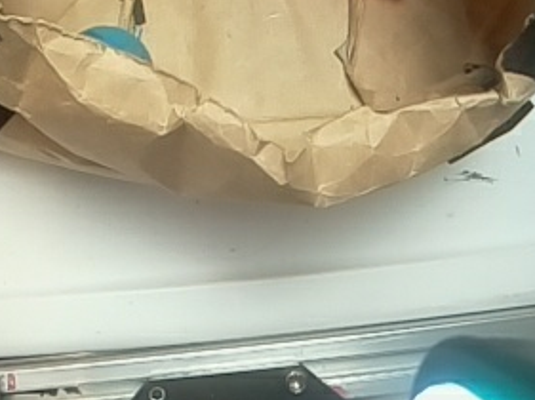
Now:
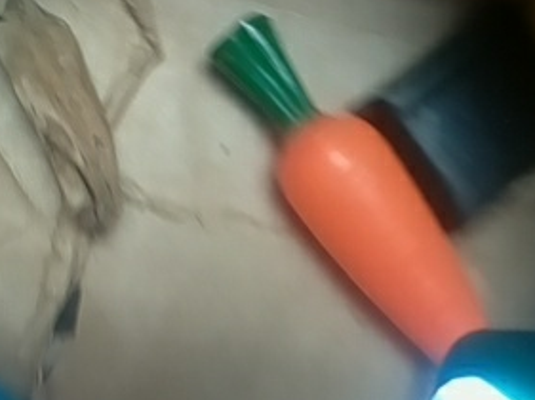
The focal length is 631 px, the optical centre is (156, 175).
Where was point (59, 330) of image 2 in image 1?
[137, 19]
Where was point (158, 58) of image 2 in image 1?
out of view
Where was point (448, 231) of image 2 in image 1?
out of view
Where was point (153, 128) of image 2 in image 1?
out of view
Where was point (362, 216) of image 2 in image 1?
out of view
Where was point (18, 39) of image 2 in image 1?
out of view
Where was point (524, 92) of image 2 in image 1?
out of view
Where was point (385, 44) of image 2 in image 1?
out of view
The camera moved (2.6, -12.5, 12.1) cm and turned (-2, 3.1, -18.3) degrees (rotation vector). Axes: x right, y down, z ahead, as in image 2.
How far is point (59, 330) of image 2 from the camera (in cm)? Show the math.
Same point in image 1: (137, 19)
Lens distortion: small
Without the rotation = (137, 19) rotated by (2, -3.1, 18.3) degrees = (157, -8)
Shift in y = -8 − 330 = -338 px
Pixels from centre = -8 − 175 = -183 px
Depth = (focal length × move down − pixels from centre × move ahead) ÷ shift = (631 × (-12.5) − (-183) × 12.1) ÷ (-338) = (-7887.5 − (-2214.3)) ÷ (-338) = -5673.2 ÷ (-338) = 16.8 cm
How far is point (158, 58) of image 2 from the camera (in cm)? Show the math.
Same point in image 1: out of view, so can't triangulate
Depth ≈ 17.5 cm
